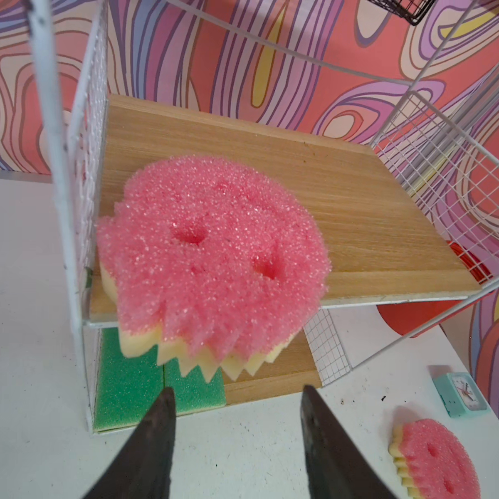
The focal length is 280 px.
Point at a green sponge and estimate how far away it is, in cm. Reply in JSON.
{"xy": [131, 378], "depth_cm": 30.3}
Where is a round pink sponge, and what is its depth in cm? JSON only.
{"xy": [214, 258], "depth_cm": 11.4}
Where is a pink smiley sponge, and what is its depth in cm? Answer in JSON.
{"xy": [433, 463], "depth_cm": 35.5}
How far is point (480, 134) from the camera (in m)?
0.576
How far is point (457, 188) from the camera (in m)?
0.614
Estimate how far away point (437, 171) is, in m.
0.659
